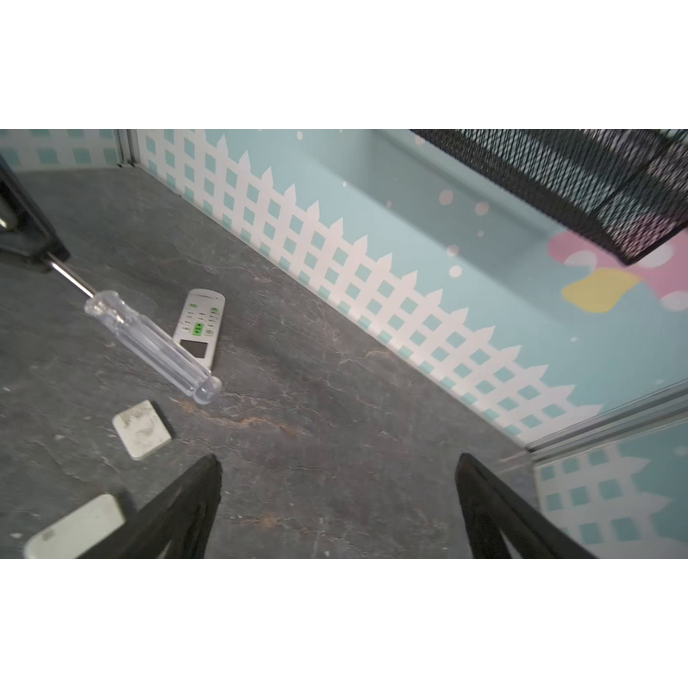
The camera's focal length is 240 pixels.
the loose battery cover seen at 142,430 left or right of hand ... left
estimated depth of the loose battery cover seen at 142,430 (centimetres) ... 27.0
